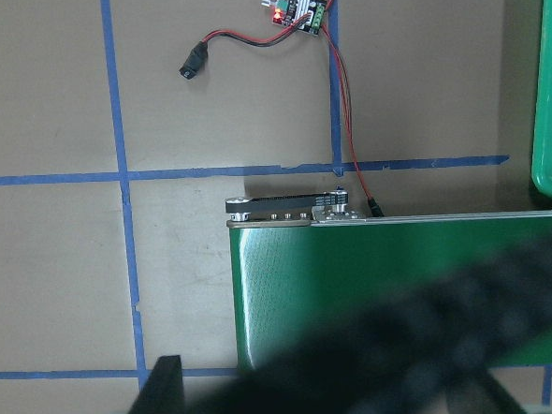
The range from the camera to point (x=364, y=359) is 5.4 inches.
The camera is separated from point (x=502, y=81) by 18.1 inches.
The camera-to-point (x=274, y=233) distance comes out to 16.5 inches.
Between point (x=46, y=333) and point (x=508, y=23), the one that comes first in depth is point (x=508, y=23).
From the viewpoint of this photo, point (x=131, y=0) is 18.1 inches away.
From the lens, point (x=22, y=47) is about 18.6 inches away.
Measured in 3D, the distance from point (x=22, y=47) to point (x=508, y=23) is 20.4 inches.
